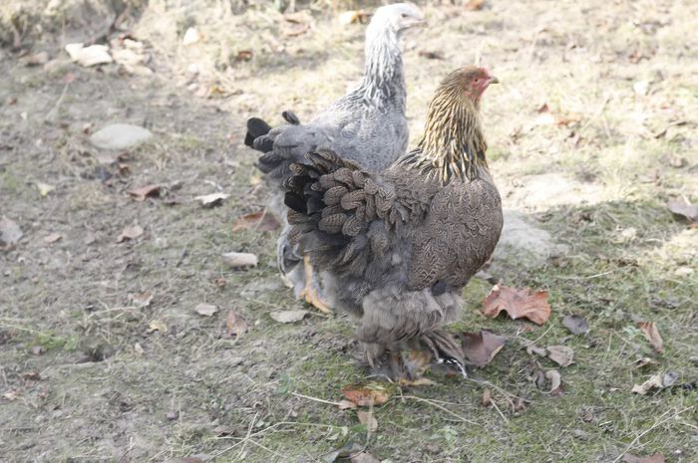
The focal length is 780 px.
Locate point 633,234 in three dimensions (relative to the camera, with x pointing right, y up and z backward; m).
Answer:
(1.71, -0.02, -4.70)

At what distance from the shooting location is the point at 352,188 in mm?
3414

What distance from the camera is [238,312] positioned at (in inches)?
177

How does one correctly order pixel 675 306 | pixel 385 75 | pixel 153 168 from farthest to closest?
pixel 153 168, pixel 385 75, pixel 675 306

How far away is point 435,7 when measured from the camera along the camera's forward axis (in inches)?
301

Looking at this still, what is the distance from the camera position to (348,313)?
12.3 feet

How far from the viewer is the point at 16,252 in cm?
508

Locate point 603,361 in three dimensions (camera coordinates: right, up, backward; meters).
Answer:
(1.26, -0.65, -3.86)

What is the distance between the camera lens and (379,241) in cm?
348

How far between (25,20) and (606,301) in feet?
18.6

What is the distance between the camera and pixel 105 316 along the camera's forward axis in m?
4.50

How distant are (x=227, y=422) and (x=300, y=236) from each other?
0.98 meters

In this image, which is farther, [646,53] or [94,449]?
[646,53]

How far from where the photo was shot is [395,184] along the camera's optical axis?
3682mm

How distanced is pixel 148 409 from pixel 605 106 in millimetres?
4118

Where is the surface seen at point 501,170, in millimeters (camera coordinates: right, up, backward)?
(1070, 428, -5488)

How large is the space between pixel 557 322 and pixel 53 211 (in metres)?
3.50

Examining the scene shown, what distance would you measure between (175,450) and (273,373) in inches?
25.2

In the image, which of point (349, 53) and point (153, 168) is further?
point (349, 53)

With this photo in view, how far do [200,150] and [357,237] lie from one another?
2.94 meters

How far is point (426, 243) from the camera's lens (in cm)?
361

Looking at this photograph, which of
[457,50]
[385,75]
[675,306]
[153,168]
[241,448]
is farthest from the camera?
[457,50]

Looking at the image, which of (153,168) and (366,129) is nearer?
(366,129)
